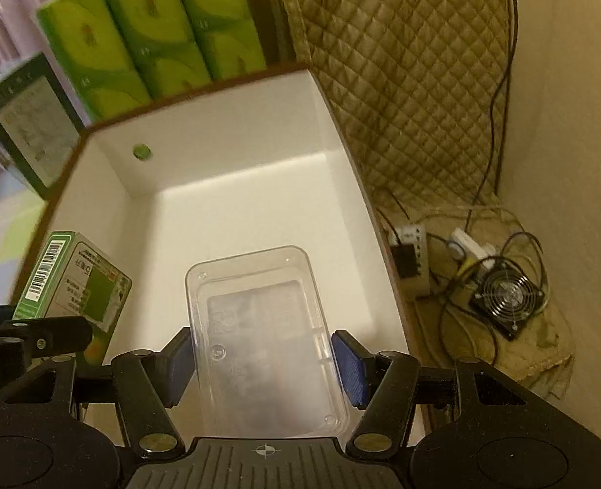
Q1. What's the depth to the point at (358, 271) (centimetres)?
A1. 30.5 cm.

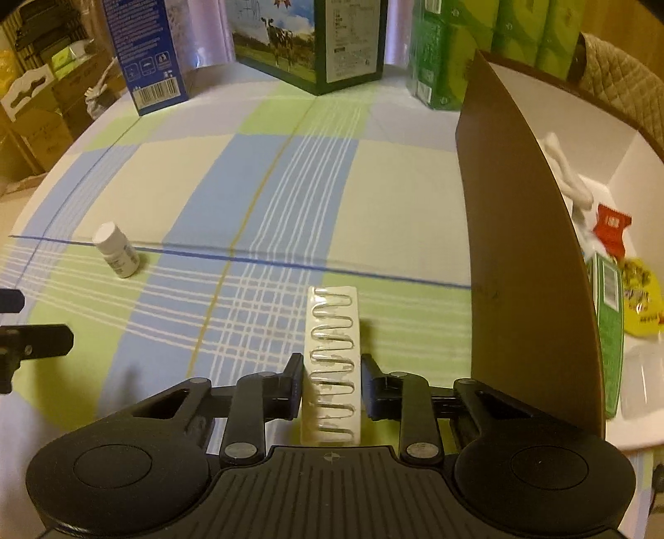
Q2. What's the depth to the point at (259, 216) (centimetres)?
A2. 25.7 cm.

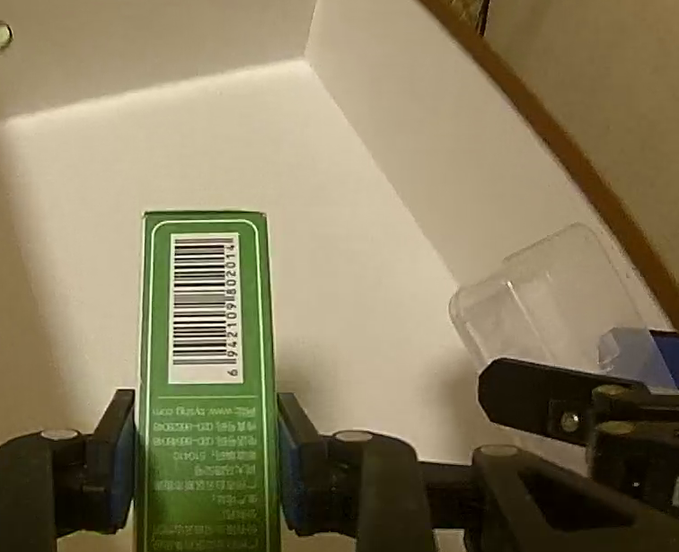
Q3. What's the depth to the point at (63, 395) (centimetres)?
A3. 27.3 cm.

